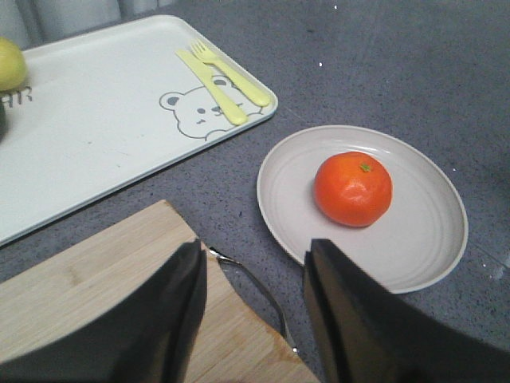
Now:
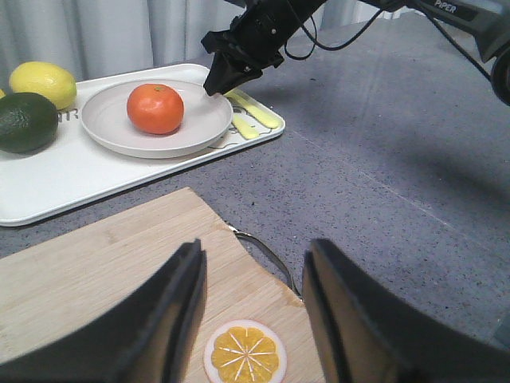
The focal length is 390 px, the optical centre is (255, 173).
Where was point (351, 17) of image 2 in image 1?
out of view
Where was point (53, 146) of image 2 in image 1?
[5, 141]
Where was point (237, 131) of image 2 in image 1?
[222, 112]
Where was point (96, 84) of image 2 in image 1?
[53, 50]
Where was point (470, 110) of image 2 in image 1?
[489, 70]
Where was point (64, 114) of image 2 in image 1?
[15, 95]
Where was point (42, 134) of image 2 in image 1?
out of view
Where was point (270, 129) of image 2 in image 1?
[260, 108]
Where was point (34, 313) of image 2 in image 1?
out of view
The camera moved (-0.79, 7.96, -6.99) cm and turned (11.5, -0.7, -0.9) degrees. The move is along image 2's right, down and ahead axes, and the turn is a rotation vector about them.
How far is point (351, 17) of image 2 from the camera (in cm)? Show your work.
Same point in image 1: out of view, so can't triangulate
Estimated depth ≈ 104.9 cm
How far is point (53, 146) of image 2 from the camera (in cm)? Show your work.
Same point in image 1: (5, 141)
Lens distortion: small
Without the rotation = (5, 141) rotated by (-11.5, 0.7, 0.9) degrees = (11, 216)
Shift in y = 216 − 146 = 70 px
Pixels from centre = 216 − 173 = 43 px
Depth = (focal length × move down − pixels from centre × move ahead) / shift = (390 × 7.96 − 43 × (-6.99)) / 70 = (3104.4 − (-300.57)) / 70 = 3404.97 / 70 = 48.6 cm
